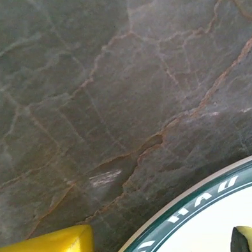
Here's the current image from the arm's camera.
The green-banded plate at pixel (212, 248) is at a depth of 116 mm.
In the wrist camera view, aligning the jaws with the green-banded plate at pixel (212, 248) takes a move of 24 mm to the right and 21 mm down.
